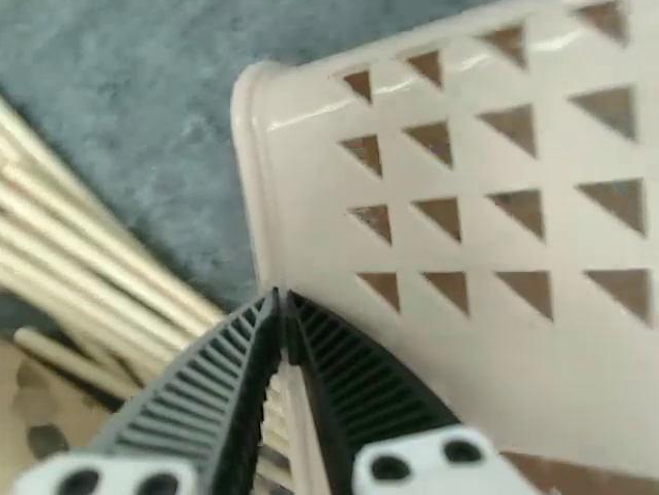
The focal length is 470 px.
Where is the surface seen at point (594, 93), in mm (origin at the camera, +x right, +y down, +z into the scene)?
(51, -29, 91)

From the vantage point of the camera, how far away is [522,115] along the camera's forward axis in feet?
0.322

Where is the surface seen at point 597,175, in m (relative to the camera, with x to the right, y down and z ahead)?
(0.053, -0.014, 0.094)

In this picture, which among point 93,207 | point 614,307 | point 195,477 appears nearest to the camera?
point 195,477

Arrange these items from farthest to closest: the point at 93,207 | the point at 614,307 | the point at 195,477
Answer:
the point at 93,207 → the point at 614,307 → the point at 195,477

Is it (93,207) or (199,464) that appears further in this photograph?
(93,207)

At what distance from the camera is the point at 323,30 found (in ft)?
0.475

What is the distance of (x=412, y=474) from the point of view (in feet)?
0.232

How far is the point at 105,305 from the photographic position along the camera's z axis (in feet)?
0.501

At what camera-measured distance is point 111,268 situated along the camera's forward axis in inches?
5.98

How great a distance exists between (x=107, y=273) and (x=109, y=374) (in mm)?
34

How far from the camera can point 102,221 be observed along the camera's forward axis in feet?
0.504

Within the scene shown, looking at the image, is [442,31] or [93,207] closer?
[442,31]

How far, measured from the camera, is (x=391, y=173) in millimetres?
115

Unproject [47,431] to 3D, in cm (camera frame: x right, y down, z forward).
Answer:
(-9.1, 5.9, 15.1)

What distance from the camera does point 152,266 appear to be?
0.154 metres

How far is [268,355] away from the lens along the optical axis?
11.6 cm

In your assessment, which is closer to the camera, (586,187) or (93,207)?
(586,187)

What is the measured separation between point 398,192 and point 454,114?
0.072ft

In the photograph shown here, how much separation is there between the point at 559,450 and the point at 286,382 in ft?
0.228

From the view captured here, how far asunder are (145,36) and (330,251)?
0.093m

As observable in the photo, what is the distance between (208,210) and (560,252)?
0.347 ft

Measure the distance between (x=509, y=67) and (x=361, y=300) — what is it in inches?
2.55
